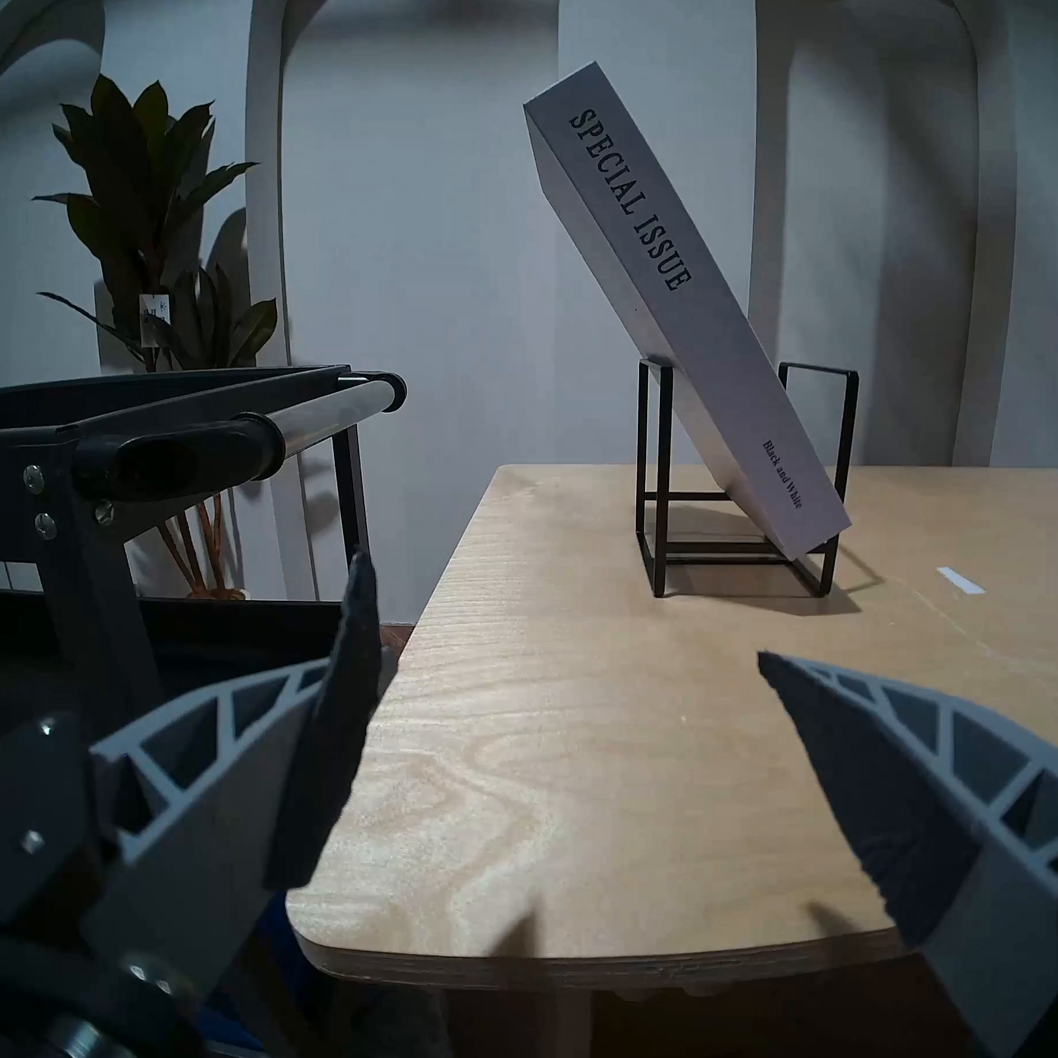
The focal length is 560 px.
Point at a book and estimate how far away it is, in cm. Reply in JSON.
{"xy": [615, 200], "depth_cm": 25.4}
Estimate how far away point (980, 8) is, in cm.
129.0
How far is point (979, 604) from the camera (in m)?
0.337
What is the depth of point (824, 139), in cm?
150.3
